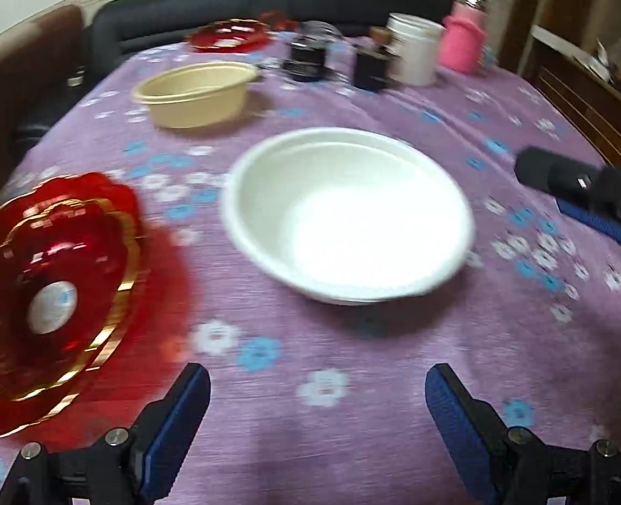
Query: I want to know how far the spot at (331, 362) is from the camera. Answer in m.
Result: 0.182 m
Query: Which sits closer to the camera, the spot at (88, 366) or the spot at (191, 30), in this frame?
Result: The spot at (88, 366)
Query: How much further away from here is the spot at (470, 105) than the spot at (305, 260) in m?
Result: 0.207 m
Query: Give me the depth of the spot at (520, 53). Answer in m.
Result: 1.204 m
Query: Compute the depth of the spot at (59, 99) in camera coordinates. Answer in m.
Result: 0.987 m
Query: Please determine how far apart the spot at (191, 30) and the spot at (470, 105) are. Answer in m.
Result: 1.307 m
